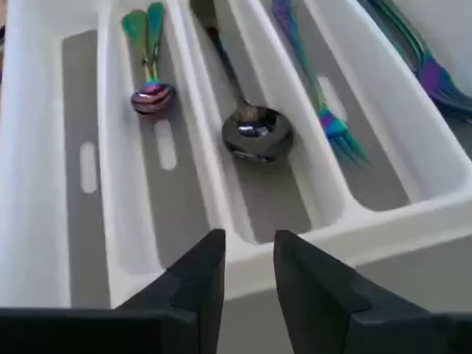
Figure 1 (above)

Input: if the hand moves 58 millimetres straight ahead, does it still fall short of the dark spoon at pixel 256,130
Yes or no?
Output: Yes
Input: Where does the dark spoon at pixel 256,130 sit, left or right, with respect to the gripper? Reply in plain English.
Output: The side of the gripper that the dark spoon at pixel 256,130 is on is the right.
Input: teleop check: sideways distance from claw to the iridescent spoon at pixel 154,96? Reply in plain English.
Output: The lateral shift required before the jaws line up with the iridescent spoon at pixel 154,96 is 58 millimetres left.
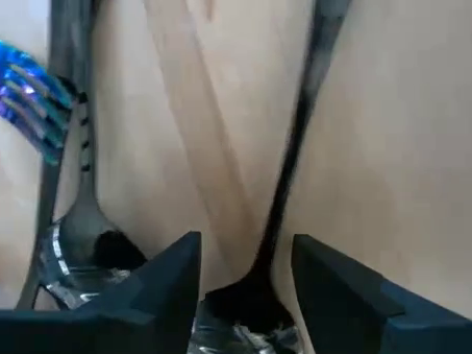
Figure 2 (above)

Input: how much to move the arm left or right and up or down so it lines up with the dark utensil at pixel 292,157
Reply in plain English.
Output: In its own frame, the gripper should go toward the dark utensil at pixel 292,157 by 15 millimetres right and 28 millimetres up.
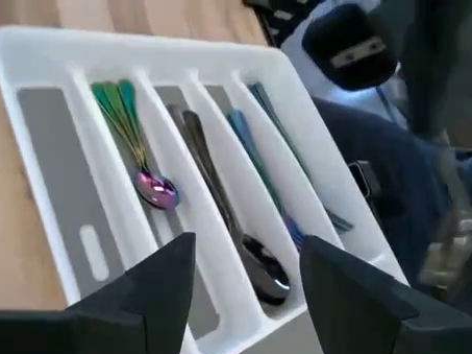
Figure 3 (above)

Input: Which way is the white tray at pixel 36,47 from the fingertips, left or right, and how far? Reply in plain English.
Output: To be in line with the white tray at pixel 36,47, the fingertips should slide 148 millimetres left.
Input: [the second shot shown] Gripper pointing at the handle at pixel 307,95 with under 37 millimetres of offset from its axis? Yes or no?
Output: No
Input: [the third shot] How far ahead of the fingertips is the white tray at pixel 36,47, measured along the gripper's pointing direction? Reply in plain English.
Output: Along where the gripper points, the separation between its tips and the white tray at pixel 36,47 is 181 millimetres.
